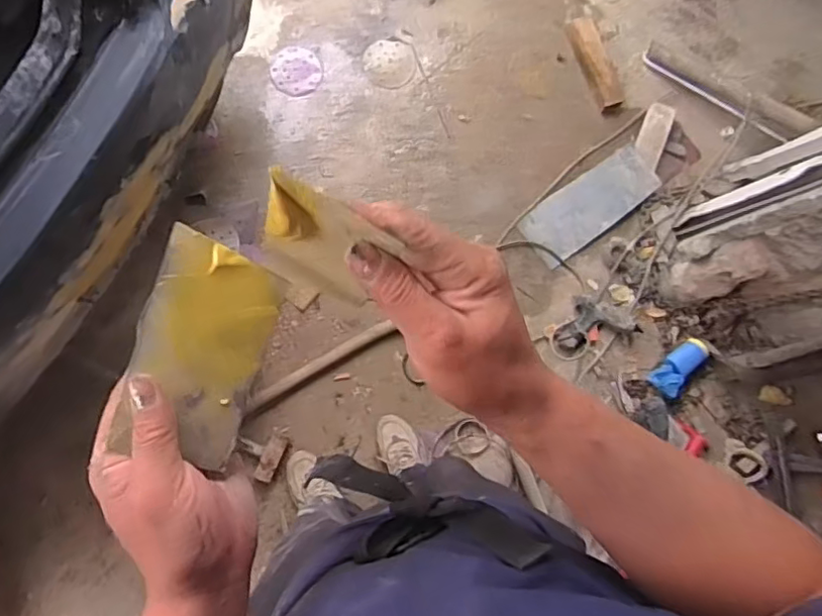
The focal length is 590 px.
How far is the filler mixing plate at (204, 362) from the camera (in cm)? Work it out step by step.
Opposite edges: (252, 260), (185, 458)
Physical span ≈ 12.6 cm
Span in the image = sqrt((252 - 185)^2 + (458 - 260)^2) = 209 px
Depth = focal length * physical span / span in the image = 590 * 12.6 / 209 = 35.6 cm
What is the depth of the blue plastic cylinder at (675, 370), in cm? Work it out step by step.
Opposite edges: (657, 392), (707, 343)
Physical span ≈ 18.0 cm
Span in the image = sqrt((707 - 657)^2 + (392 - 343)^2) = 70 px
Depth = focal length * physical span / span in the image = 590 * 18.0 / 70 = 151.7 cm
